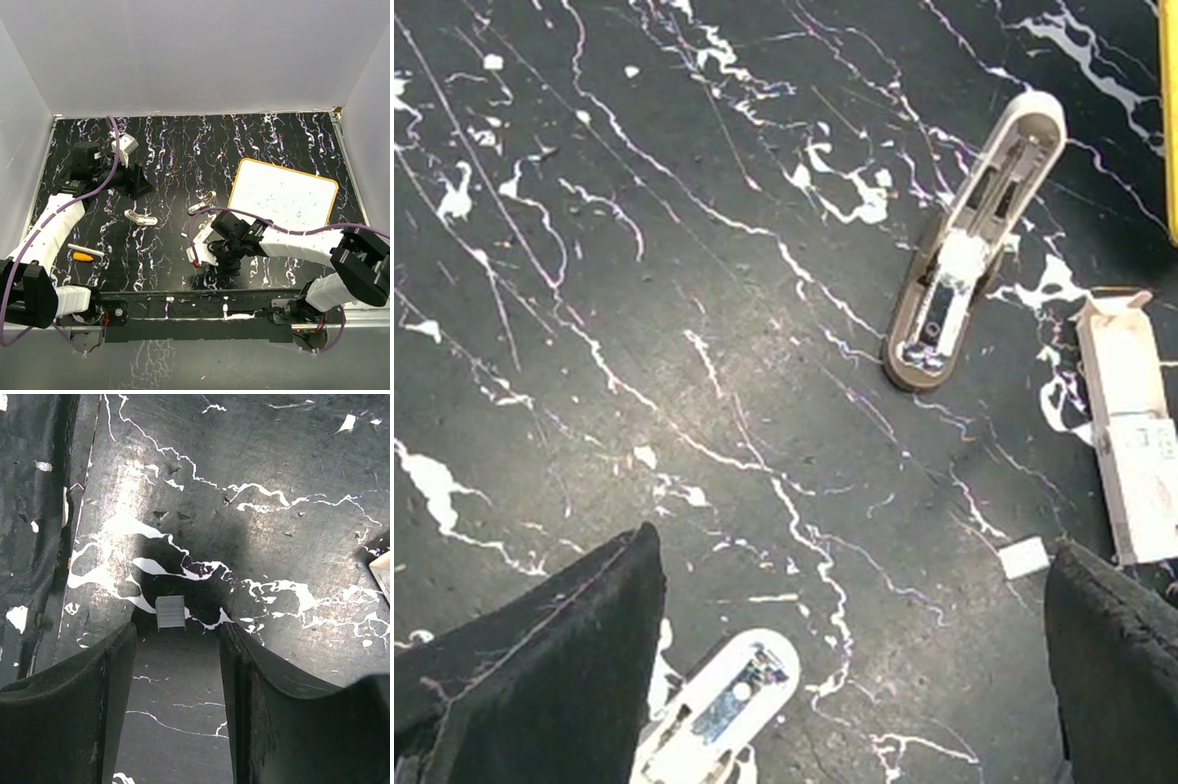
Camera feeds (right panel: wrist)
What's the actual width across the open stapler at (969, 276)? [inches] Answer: ~1.0 inches.
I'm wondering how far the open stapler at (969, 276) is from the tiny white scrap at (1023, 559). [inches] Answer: ~4.3 inches.
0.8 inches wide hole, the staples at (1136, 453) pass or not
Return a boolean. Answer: False
